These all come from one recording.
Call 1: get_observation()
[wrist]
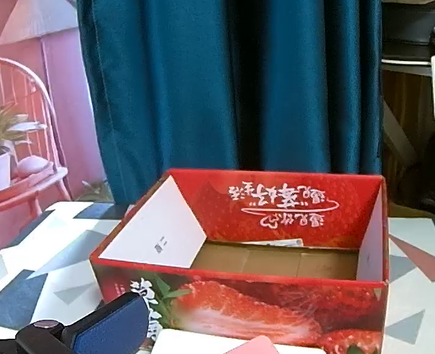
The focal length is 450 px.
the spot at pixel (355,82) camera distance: 27.4 inches
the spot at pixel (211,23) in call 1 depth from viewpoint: 25.2 inches
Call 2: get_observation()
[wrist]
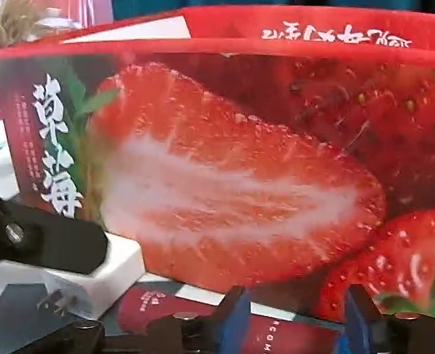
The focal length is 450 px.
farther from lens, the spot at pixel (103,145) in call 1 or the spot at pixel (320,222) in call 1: The spot at pixel (103,145) in call 1
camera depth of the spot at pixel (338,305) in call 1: 15.7 inches
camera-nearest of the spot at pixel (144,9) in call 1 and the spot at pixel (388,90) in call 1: The spot at pixel (144,9) in call 1
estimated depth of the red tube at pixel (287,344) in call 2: 6.7 inches
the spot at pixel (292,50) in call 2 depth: 6.5 inches
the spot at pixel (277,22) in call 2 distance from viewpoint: 15.3 inches
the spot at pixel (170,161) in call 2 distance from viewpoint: 8.4 inches
